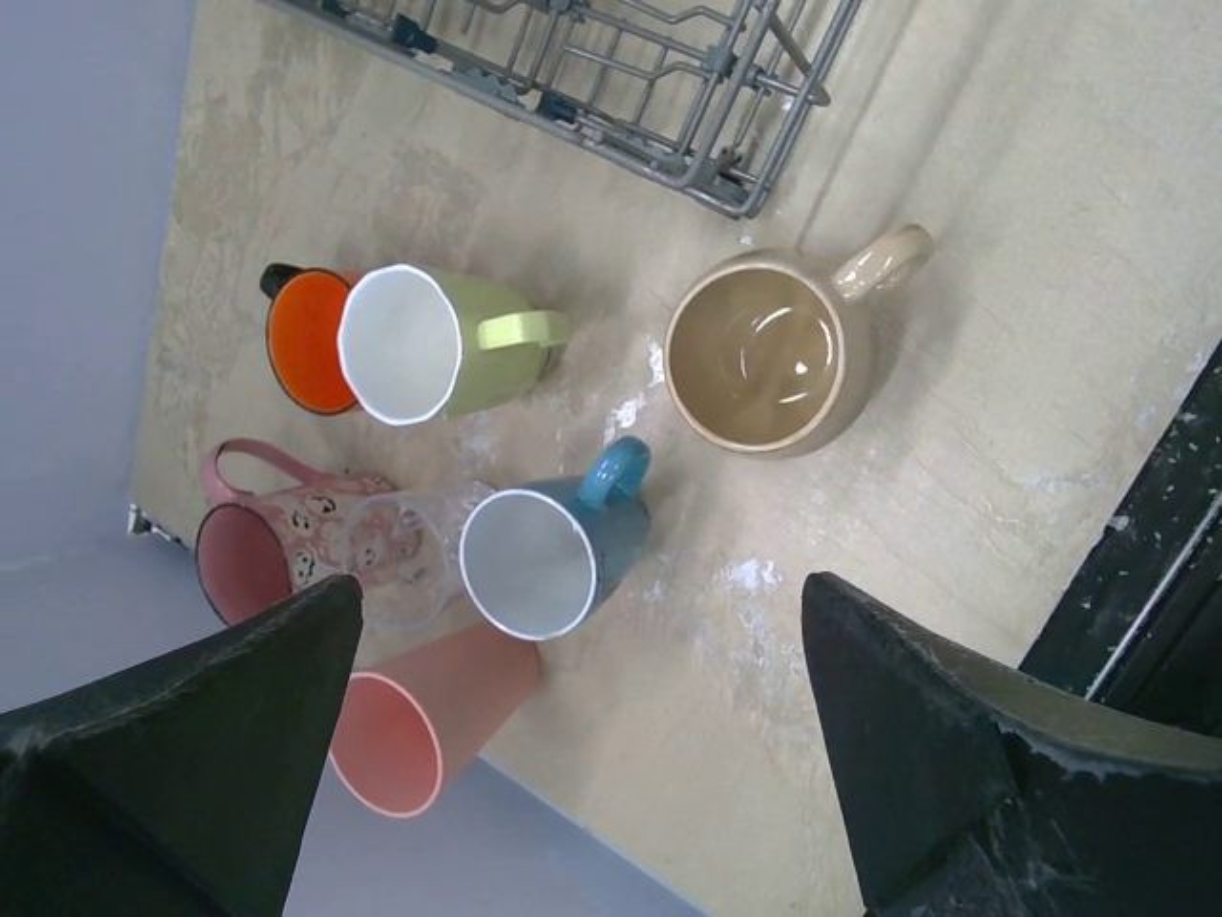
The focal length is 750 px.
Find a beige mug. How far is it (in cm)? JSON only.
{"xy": [770, 339], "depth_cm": 41.3}
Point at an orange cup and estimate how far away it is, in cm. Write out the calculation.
Pixel: (308, 297)
Edge pixels: (307, 269), (309, 409)
Size in pixels = √((309 − 307)² + (409 − 269)²) = 140 px
True size ≈ 8.4 cm
Depth = focal length × true size / size in pixels = 750 × 8.4 / 140 = 45.0 cm
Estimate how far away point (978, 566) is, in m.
0.392
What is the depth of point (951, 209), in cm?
36.9
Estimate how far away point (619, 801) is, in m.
0.515
